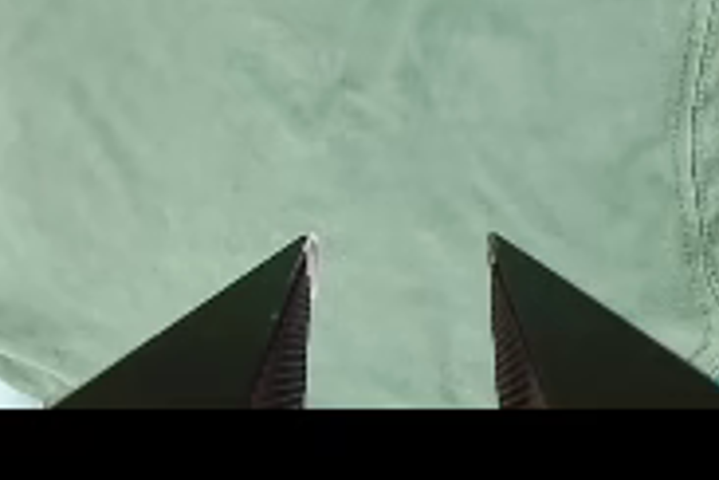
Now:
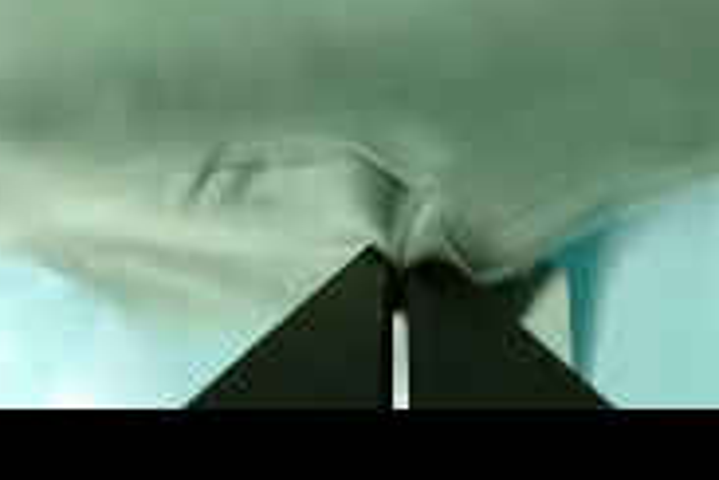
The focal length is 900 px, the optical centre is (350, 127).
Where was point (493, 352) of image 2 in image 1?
on the gripper
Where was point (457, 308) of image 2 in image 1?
on the gripper
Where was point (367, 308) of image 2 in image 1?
on the gripper
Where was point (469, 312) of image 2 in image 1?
on the gripper
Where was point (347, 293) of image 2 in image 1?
on the gripper
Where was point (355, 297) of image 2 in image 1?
on the gripper
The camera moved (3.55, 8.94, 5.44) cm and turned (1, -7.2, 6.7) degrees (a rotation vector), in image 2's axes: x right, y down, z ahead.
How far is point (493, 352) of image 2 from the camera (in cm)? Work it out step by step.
In image 1: it moves with the camera, so can't triangulate
Estimated depth ≈ 12.0 cm
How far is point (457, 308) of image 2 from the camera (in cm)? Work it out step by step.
In image 1: it moves with the camera, so can't triangulate
Estimated depth ≈ 13.7 cm
